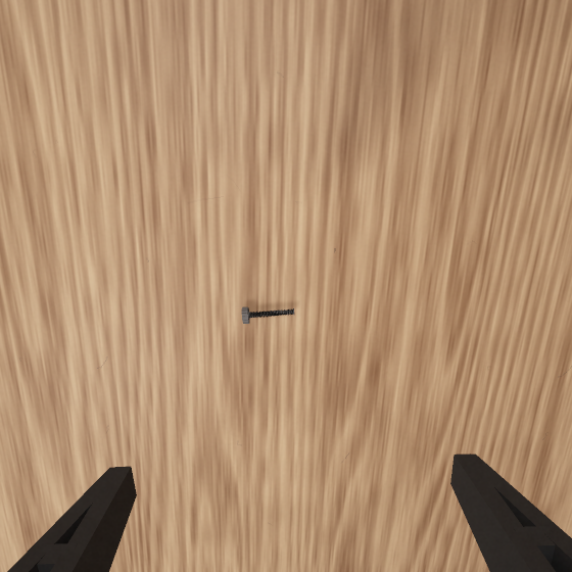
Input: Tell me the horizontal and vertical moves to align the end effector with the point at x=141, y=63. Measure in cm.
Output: Left: 5.3 cm, then up: 9.3 cm.
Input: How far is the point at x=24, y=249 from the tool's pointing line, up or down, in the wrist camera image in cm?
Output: Up: 2.4 cm.
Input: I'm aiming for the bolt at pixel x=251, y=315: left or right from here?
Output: Left.
